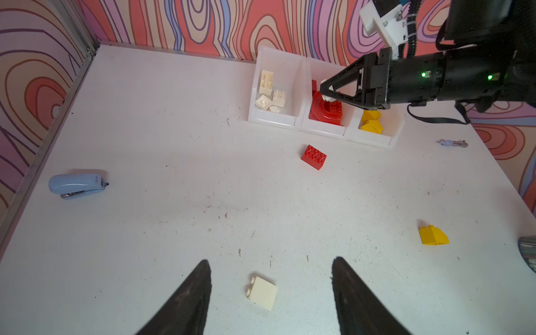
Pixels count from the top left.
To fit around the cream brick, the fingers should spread 4.6 cm.
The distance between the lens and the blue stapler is 28.6 cm.
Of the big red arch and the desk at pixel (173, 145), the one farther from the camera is the big red arch.
